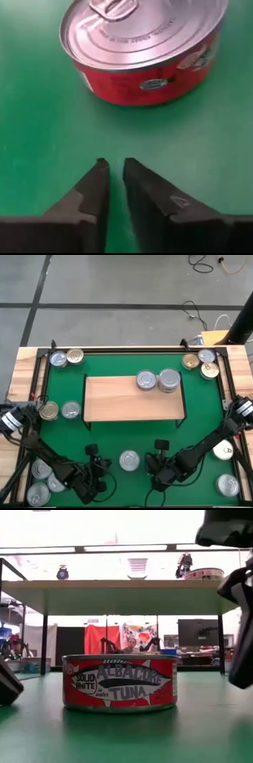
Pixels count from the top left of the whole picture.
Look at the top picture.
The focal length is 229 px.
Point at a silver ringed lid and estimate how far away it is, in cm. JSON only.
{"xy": [145, 42], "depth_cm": 10.4}
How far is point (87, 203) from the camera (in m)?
0.064
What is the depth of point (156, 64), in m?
0.097
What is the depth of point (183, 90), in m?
0.115
